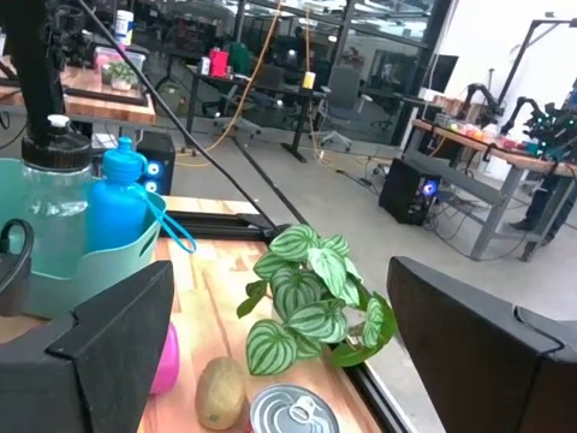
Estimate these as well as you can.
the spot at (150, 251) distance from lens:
48.0 centimeters
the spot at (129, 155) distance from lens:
45.2 centimeters
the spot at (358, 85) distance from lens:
461.7 centimeters
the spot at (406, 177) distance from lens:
349.6 centimeters
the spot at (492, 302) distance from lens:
8.0 centimeters
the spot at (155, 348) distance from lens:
8.8 centimeters
